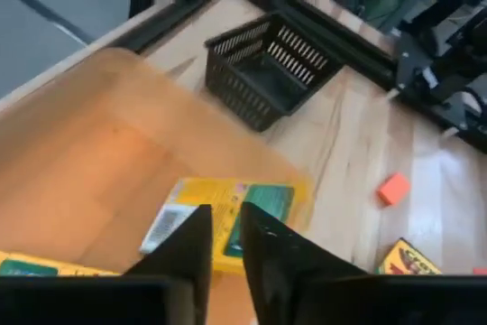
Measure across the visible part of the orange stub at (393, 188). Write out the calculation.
Real size ≈ 2.5 cm
Edge pixels: (386, 181), (403, 197)
Apparent size = sqrt((403 - 386)^2 + (197 - 181)^2) = 23 px
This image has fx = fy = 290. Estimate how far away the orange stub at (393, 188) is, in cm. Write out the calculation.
Distance = focal length * real size / apparent size = 290 * 2.5 / 23 = 31.5 cm
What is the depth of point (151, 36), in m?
0.339
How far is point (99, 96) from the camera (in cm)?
26.0
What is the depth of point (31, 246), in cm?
20.0
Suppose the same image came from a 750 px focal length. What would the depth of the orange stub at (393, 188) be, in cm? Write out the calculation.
Distance = focal length * real size / apparent size = 750 * 2.5 / 23 = 81.5 cm
